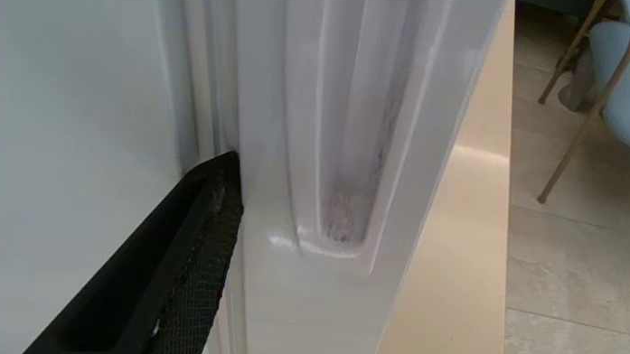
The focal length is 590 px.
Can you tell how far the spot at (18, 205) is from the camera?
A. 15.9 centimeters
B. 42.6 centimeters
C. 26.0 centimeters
A
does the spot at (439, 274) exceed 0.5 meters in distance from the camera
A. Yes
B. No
B
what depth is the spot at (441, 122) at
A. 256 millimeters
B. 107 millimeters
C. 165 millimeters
B
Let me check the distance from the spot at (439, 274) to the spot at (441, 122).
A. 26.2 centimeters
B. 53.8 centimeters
A
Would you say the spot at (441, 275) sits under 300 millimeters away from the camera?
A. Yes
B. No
B
